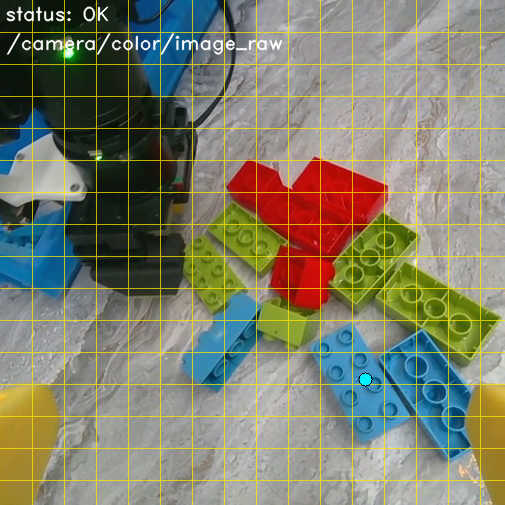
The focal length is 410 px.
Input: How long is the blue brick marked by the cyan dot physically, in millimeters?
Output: 63
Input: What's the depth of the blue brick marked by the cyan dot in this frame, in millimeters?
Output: 242
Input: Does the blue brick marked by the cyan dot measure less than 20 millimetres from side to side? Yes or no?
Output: No.
